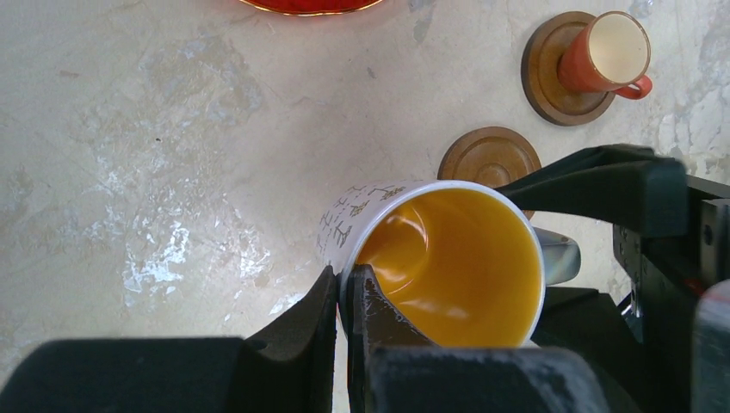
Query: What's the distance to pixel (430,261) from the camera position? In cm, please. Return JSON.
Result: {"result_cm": 21.3}
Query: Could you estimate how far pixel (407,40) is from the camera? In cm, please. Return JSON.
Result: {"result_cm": 33.6}
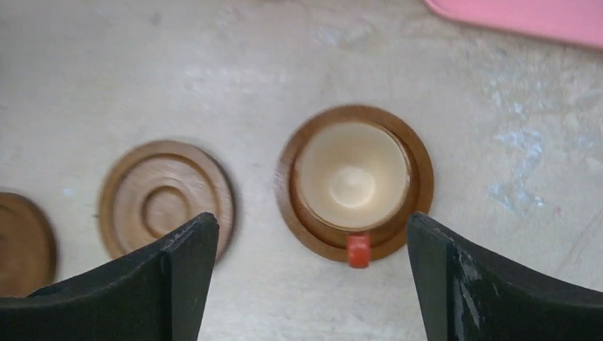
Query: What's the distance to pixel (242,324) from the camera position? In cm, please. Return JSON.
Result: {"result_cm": 28.0}
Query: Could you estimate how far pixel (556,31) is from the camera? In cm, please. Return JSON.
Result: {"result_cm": 25.1}
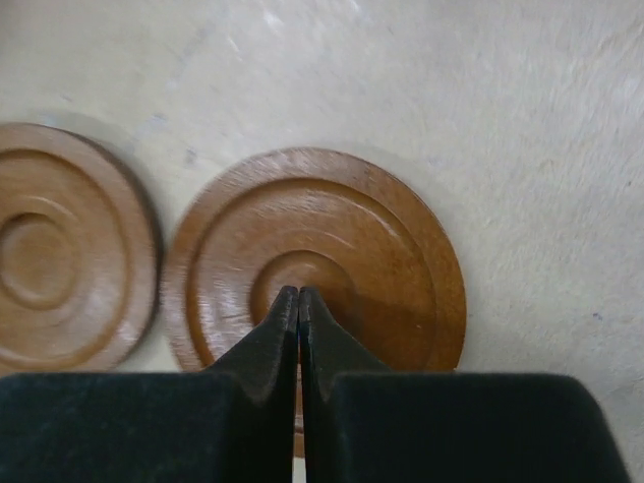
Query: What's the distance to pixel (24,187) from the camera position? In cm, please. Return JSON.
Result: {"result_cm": 17.1}
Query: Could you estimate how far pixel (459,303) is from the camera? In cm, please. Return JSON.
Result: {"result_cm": 14.6}
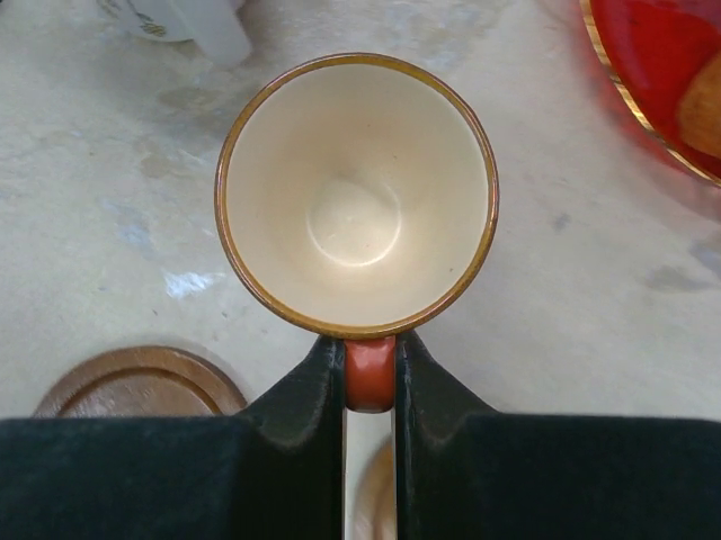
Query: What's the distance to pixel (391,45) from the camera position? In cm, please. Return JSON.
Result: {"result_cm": 25.7}
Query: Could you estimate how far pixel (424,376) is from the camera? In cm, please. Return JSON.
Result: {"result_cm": 9.7}
